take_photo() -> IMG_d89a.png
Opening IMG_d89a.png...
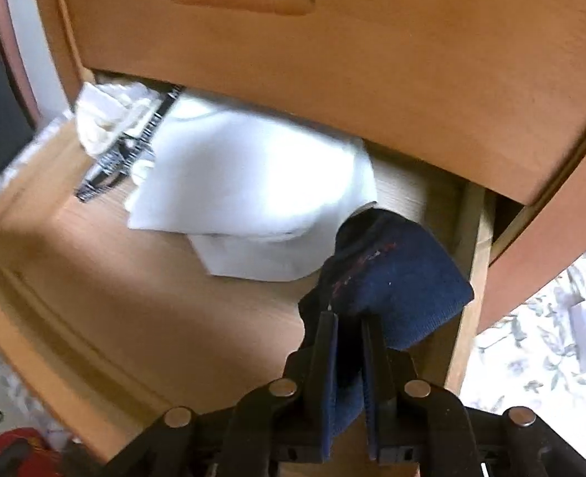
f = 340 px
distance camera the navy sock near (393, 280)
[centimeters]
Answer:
12.3cm
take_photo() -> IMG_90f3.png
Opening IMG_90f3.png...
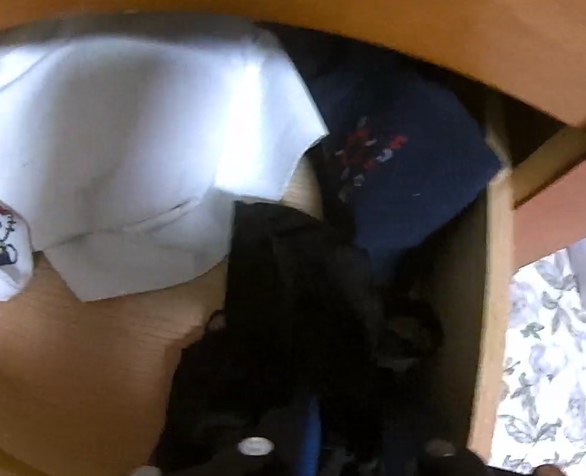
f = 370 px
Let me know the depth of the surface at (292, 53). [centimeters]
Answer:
15.8cm
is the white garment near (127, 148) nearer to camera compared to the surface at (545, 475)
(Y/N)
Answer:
N
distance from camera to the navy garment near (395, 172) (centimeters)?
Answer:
12.3cm
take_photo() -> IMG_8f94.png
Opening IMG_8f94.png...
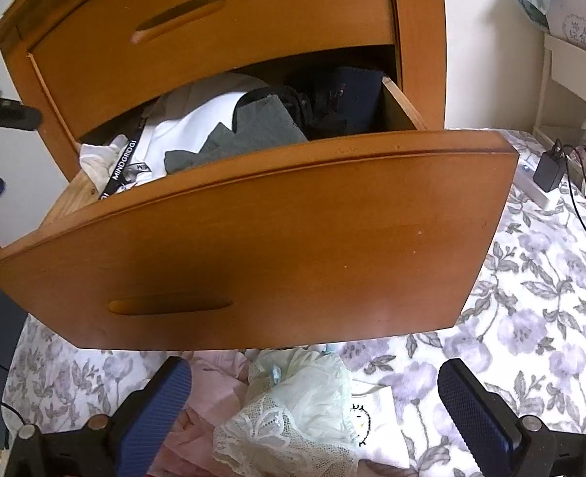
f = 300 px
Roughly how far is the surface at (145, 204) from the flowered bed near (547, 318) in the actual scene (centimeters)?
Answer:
42.7cm
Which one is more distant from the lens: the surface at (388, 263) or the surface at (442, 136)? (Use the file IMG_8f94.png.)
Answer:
the surface at (388, 263)
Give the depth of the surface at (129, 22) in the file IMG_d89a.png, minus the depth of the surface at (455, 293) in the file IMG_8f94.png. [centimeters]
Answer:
3.1cm
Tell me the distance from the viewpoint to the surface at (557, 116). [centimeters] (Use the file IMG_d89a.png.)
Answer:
11.1cm
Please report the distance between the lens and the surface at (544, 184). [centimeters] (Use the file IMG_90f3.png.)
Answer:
10.6cm
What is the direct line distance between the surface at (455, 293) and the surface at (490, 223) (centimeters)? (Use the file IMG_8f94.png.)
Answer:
5.8cm
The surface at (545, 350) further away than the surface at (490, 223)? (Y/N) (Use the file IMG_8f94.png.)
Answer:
Y
